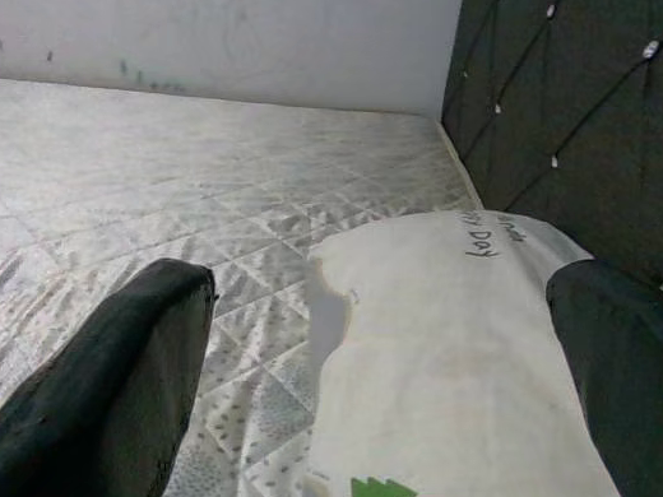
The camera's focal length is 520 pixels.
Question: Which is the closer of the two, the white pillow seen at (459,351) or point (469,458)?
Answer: point (469,458)

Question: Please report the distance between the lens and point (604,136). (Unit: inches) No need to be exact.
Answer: 23 inches

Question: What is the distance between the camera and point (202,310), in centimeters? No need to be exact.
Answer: 9 centimeters

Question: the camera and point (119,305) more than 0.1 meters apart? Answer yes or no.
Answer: no

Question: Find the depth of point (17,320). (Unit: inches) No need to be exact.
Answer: 24 inches

